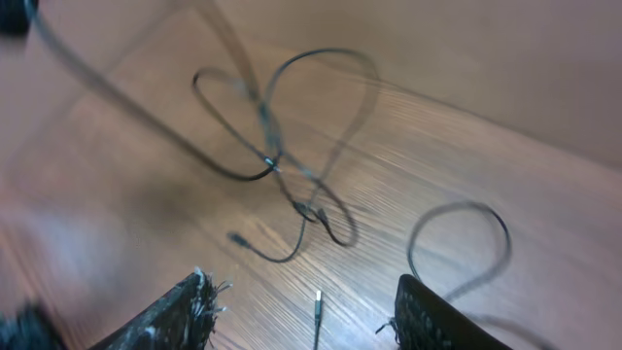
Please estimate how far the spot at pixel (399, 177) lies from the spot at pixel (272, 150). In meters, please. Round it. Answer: around 0.25 m
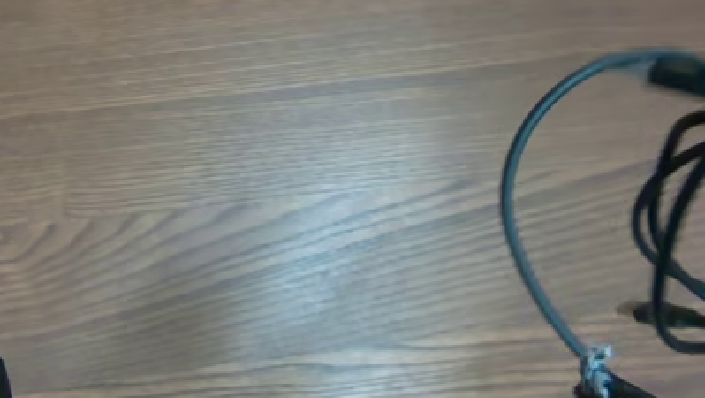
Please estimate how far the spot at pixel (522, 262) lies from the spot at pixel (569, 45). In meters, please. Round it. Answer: around 0.20 m
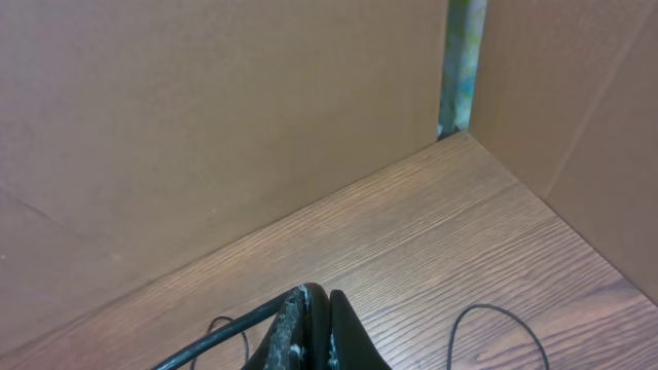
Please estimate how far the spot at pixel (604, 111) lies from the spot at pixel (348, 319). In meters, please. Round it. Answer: around 0.49 m
